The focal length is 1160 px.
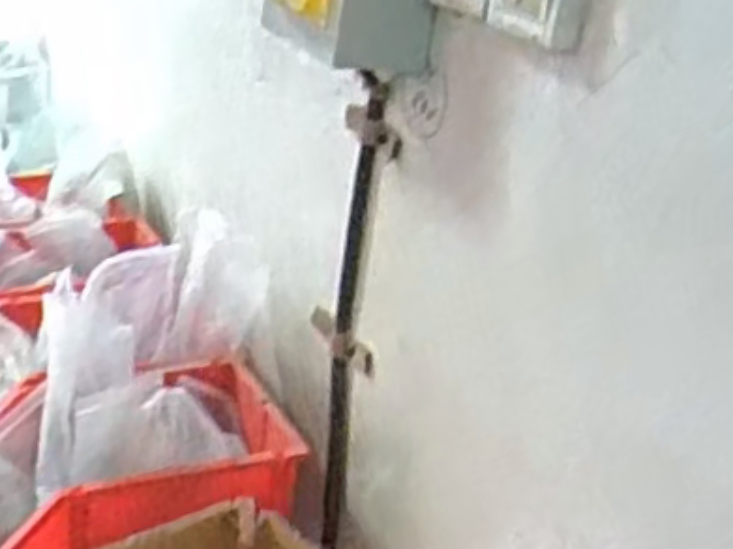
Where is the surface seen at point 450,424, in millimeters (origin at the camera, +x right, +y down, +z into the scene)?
(73, 130, 1001)

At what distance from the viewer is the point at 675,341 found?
0.768 metres

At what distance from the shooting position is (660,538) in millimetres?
791

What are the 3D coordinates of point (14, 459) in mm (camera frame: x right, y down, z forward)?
(-345, 182, 1127)

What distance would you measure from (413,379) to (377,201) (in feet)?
0.570

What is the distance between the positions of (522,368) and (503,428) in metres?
0.057

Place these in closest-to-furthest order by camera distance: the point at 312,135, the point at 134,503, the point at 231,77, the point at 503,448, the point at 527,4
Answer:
1. the point at 527,4
2. the point at 503,448
3. the point at 134,503
4. the point at 312,135
5. the point at 231,77

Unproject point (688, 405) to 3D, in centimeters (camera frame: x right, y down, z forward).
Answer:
(21.2, 8.7, 76.2)

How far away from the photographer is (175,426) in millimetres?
1047

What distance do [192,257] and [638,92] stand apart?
61.1 cm

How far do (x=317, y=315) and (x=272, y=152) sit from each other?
0.692 ft

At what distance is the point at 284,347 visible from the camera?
1.333 m

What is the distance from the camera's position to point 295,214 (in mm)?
1262

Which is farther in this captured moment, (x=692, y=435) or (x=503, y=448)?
(x=503, y=448)

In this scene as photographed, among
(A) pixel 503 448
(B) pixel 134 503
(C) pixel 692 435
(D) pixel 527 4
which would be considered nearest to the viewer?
(C) pixel 692 435

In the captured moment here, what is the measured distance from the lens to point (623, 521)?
32.28 inches

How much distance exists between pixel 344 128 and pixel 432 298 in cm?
21.1

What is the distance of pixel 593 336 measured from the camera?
839 mm

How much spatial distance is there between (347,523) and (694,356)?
1.751 feet

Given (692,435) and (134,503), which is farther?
(134,503)

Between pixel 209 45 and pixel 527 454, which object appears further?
pixel 209 45

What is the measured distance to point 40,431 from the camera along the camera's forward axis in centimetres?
110.4

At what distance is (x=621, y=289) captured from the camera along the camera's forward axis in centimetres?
81.2
